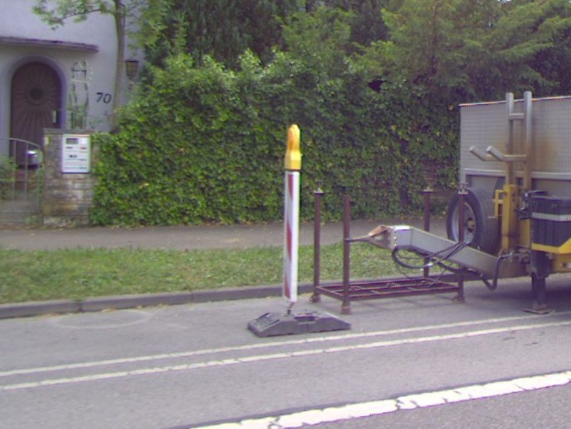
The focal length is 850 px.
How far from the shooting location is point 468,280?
9365mm

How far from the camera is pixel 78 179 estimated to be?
12681 mm

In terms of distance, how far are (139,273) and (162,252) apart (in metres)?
0.93

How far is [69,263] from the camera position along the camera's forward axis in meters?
9.17

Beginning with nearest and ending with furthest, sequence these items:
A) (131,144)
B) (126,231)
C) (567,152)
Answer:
(567,152)
(126,231)
(131,144)

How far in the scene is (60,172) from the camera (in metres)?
12.6

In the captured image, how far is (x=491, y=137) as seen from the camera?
8.62 metres

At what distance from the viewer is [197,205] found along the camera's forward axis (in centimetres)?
1317

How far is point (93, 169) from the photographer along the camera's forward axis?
12723 millimetres

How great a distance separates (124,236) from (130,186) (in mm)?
1491

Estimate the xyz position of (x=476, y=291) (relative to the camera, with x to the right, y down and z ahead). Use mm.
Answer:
(1980, 777, 8655)

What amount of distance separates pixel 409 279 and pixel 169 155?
5562 mm

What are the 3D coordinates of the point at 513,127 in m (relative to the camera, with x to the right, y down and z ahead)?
(2.32, -0.84, 8.37)

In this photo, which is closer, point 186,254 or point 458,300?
point 458,300

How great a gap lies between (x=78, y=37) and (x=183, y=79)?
287 inches

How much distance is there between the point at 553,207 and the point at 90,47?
47.0 ft

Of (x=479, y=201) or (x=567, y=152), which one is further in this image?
(x=479, y=201)

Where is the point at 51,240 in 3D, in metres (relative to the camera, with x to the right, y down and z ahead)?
(-2.69, 0.27, 11.08)

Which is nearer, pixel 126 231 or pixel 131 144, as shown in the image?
pixel 126 231

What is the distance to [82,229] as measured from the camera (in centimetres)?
1207

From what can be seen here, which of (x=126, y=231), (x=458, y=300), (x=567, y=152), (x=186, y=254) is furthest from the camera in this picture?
(x=126, y=231)

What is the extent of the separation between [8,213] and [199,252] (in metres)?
4.43

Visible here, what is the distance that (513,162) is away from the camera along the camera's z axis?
27.1ft
